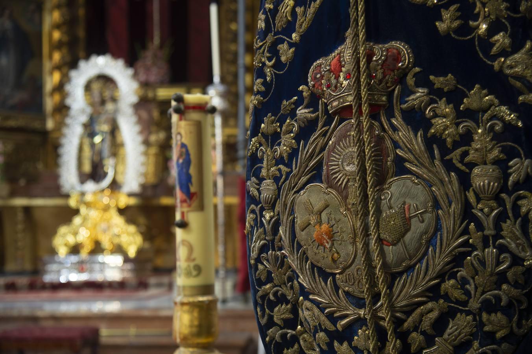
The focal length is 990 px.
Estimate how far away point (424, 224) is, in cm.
123.5
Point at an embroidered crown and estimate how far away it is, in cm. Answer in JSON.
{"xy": [342, 75], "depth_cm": 126.8}
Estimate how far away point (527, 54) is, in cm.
121.1
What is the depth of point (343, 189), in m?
1.269
